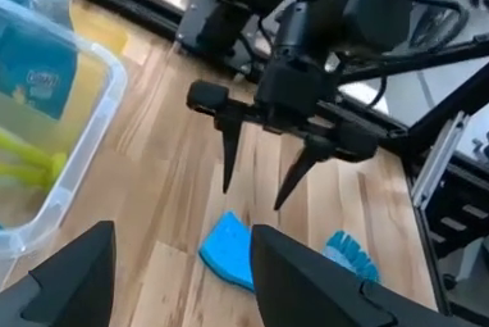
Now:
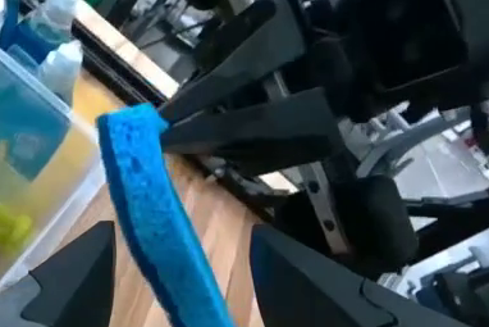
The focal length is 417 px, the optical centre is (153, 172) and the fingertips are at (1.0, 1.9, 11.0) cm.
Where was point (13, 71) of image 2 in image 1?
[2, 7]
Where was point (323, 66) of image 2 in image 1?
out of view
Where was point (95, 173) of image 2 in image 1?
[111, 87]
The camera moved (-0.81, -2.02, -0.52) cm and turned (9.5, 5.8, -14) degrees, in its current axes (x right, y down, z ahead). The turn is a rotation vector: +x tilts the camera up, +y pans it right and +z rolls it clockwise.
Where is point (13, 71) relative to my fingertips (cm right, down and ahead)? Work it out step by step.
In image 1: (2, 7)
Lens distortion: small
Corrected for the turn = (2, 7) rotated by (-9.5, -5.8, 14) degrees = (-1, 42)
Shift in y = 42 - 71 = -29 px
Pixels from centre = 42 - 172 = -130 px
Depth = (focal length * move down - pixels from centre * move ahead) / shift = (417 * (-2.02) - (-130) * (-0.52)) / (-29) = (-842.34 - 67.6) / (-29) = -909.94 / (-29) = 31.4 cm
Right of the camera = (x - centre x) * depth / focal length = (13 - 153) * 31.4 / 417 = -10.5 cm
Down from the camera = (y - centre y) * depth / focal length = (71 - 172) * 31.4 / 417 = -7.6 cm
Offset = (right, down, depth) - fingertips = (-10.5, -7.6, 31.4) - (1.0, 1.9, 11.0) = (-11.5, -9.5, 20.4) cm
If I closed now, would that point be between the fingertips? no
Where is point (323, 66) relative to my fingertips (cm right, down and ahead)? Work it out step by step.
In image 1: out of view, so can't triangulate
Depth: about 18.2 cm
Right of the camera = (x - centre x) * depth / focal length = (323 - 153) * 18.2 / 417 = 7.4 cm
Down from the camera = (y - centre y) * depth / focal length = (66 - 172) * 18.2 / 417 = -4.6 cm
Offset = (right, down, depth) - fingertips = (7.4, -4.6, 18.2) - (1.0, 1.9, 11.0) = (6.4, -6.5, 7.2) cm
If I closed now, would that point be between the fingertips? no
